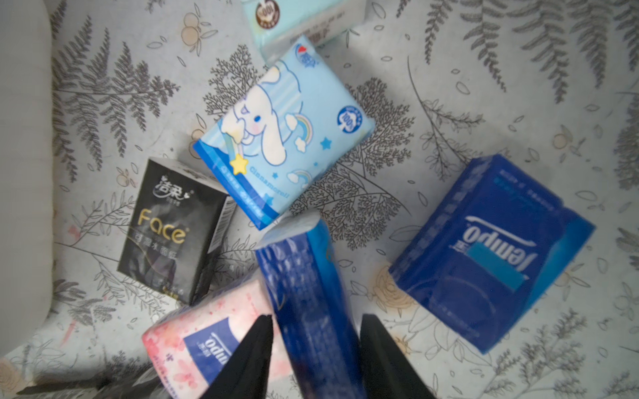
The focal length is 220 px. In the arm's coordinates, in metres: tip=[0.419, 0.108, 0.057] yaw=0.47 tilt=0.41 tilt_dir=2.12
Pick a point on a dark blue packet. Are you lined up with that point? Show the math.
Dark blue packet: at (304, 276)
Where the gripper would land: (317, 327)
Offset right in the picture ≈ -0.004 m
Offset up in the picture ≈ 0.027 m
Picture right, in the arm's axes = (cos(yaw), sin(yaw)) = (cos(0.47), sin(0.47)) = (0.892, 0.453)
Picture up, in the arm's axes = (-sin(yaw), cos(yaw)) = (-0.453, 0.892)
Move = offset right · picture right + offset up · picture up = -0.004 · (0.892, 0.453) + 0.027 · (-0.453, 0.892) = (-0.016, 0.022) m
New position = tip + move = (0.419, 0.108) + (-0.016, 0.022) = (0.403, 0.130) m
Length of the move = √((-0.016)² + 0.022²) = 0.027 m
Lined up (within 0.02 m)? 0.027 ≥ 0.02, so no
